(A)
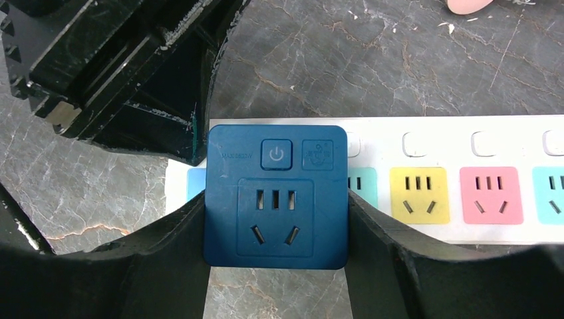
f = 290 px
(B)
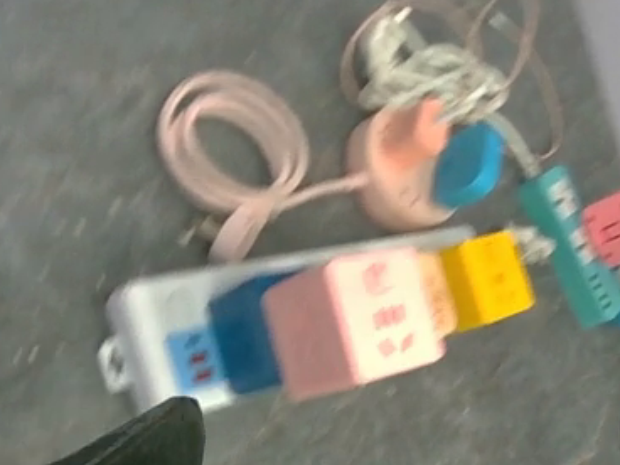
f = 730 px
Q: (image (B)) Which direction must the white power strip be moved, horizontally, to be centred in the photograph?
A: right
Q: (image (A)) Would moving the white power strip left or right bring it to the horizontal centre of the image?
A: left
